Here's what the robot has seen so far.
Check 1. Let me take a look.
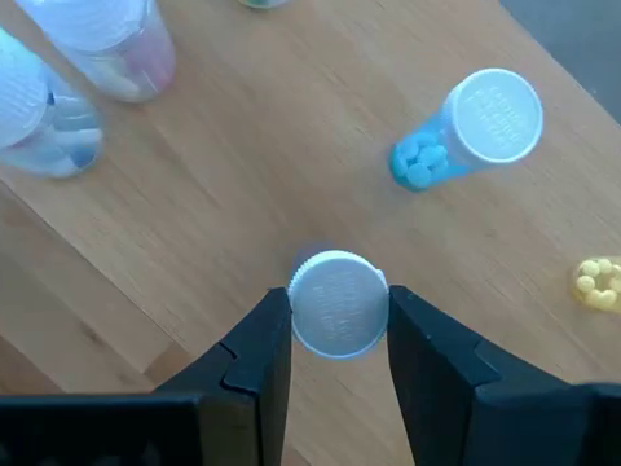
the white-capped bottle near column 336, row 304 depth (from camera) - 0.102 m.
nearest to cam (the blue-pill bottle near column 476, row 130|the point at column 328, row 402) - The blue-pill bottle near column 476, row 130.
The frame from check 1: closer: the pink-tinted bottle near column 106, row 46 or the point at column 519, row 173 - The pink-tinted bottle near column 106, row 46.
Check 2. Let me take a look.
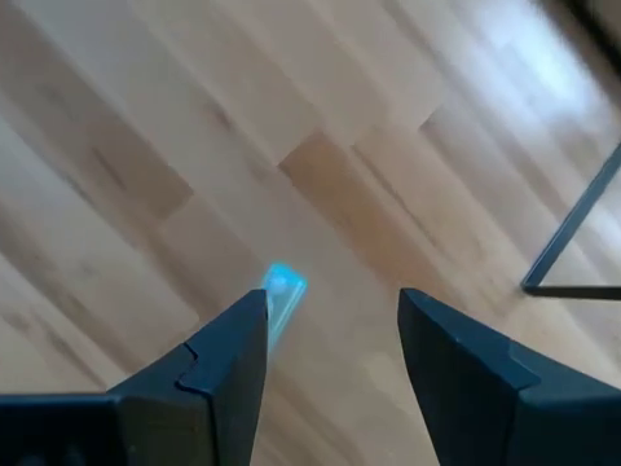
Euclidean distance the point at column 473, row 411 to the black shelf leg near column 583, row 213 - 0.313 m.
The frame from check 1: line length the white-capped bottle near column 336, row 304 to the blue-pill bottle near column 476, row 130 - 0.058 m.
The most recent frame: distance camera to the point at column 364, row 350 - 0.248 m.
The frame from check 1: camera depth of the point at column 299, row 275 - 0.104 m.
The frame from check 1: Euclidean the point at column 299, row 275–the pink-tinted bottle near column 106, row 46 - 0.083 m.
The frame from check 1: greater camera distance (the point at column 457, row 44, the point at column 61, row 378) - The point at column 61, row 378.
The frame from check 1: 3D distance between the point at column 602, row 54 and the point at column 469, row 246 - 1.456 m.
